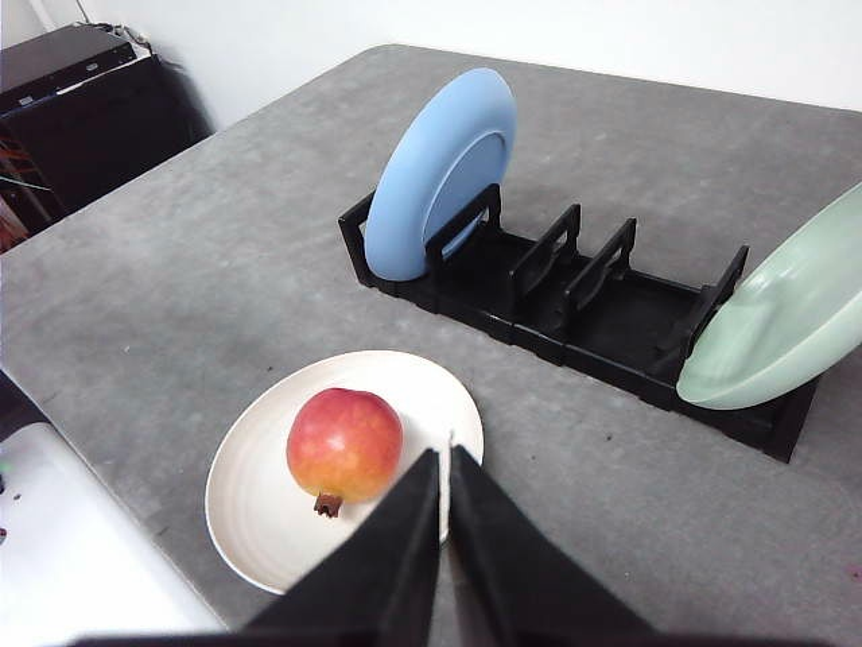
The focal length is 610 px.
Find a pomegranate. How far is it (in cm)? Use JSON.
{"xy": [342, 441], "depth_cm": 39.2}
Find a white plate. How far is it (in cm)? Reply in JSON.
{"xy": [271, 504], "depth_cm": 44.1}
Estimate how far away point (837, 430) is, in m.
0.416
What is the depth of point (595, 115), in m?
0.781
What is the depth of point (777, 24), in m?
0.685
